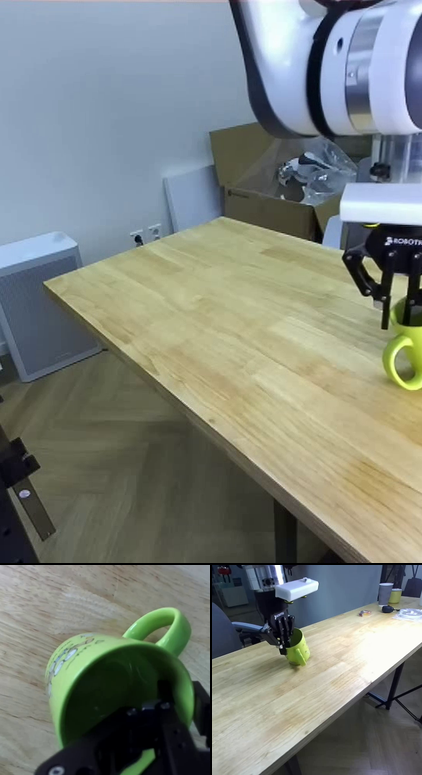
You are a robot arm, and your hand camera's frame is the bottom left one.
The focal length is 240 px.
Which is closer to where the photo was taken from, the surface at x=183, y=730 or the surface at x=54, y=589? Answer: the surface at x=183, y=730
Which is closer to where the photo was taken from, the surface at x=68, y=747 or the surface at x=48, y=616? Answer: the surface at x=68, y=747
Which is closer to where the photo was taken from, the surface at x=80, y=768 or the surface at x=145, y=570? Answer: the surface at x=80, y=768
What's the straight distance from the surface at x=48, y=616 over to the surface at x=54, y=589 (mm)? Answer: 26 millimetres
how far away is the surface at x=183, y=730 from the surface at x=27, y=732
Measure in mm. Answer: 214 millimetres
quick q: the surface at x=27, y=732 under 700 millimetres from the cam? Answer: yes
